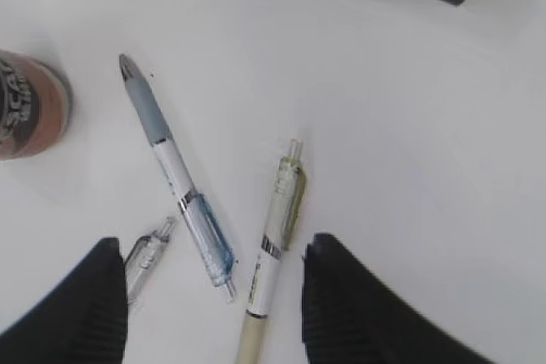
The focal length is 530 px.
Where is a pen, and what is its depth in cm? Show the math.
Pixel: (212, 246)
Edges: (128, 57), (234, 294)
Size in pixels = sqrt((234 - 128)^2 + (294 - 57)^2) = 260 px
Real size: about 14.6 cm
Depth = focal length * real size / size in pixels = 530 * 14.6 / 260 = 29.8 cm
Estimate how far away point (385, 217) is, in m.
0.280
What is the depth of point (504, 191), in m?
0.268
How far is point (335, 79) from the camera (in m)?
0.286
